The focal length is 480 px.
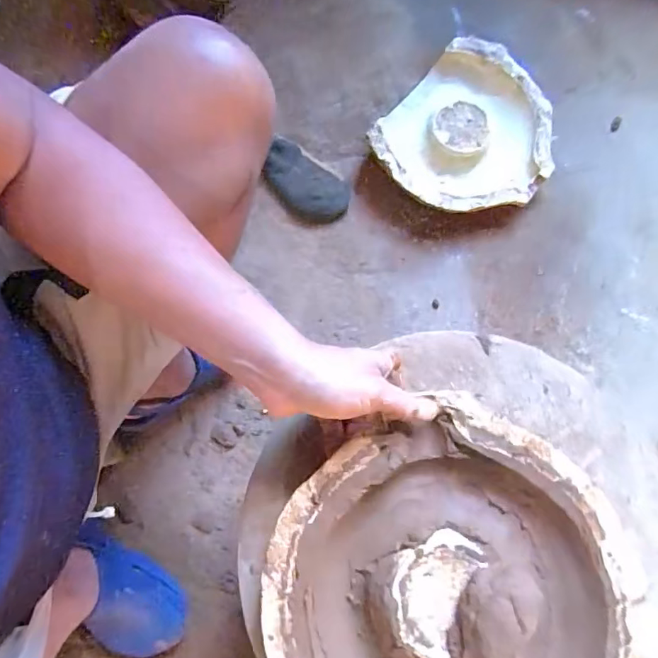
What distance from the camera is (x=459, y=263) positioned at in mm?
788

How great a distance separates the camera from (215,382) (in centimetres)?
74.9

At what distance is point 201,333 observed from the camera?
0.34 m

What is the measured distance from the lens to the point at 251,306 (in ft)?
1.12

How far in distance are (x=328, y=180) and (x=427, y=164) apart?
16.4 cm

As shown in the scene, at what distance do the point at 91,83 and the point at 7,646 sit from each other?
470 mm

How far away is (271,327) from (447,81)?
0.66 metres

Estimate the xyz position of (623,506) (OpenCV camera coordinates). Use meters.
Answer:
(0.275, 0.165, 0.463)

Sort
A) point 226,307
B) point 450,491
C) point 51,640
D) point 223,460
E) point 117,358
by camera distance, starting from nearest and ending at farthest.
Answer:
1. point 226,307
2. point 450,491
3. point 117,358
4. point 51,640
5. point 223,460

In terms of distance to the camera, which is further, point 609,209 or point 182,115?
point 609,209

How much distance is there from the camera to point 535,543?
0.41 metres

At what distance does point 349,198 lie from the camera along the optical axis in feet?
2.55

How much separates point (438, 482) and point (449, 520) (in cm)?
3.1

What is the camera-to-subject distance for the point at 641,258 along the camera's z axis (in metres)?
0.80

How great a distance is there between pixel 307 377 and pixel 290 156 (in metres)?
0.58

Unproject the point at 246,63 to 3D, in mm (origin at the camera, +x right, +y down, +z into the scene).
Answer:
(-64, -206, 370)

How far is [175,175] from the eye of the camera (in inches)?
14.71

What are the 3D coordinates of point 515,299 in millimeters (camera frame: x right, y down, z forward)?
(299, -48, 788)

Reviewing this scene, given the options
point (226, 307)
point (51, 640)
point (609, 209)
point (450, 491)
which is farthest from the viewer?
point (609, 209)

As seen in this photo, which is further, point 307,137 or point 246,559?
point 307,137

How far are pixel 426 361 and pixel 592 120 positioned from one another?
0.65 m

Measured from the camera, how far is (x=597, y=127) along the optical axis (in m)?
0.84

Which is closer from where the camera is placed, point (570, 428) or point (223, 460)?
point (570, 428)
